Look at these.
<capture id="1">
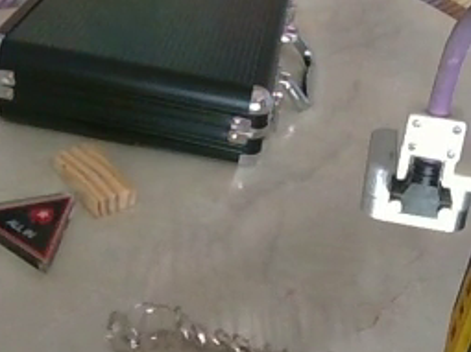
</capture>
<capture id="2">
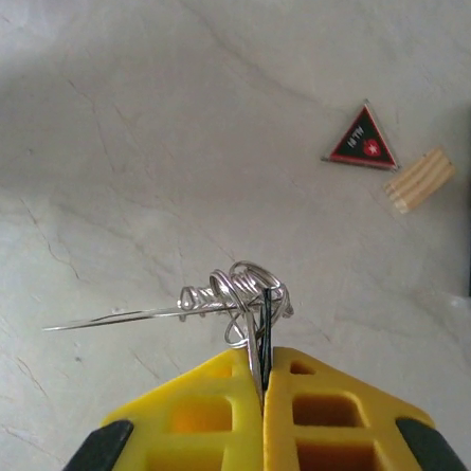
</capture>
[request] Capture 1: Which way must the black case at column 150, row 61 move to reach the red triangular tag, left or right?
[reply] left
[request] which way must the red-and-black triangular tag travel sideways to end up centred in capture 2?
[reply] left
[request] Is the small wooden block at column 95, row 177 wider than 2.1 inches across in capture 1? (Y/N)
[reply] N
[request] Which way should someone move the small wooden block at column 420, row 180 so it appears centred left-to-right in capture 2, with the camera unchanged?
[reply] left
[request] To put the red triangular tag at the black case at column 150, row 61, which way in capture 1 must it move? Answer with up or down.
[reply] up
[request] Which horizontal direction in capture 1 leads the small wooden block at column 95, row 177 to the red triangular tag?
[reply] left
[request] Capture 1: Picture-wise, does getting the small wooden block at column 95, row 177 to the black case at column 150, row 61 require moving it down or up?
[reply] up
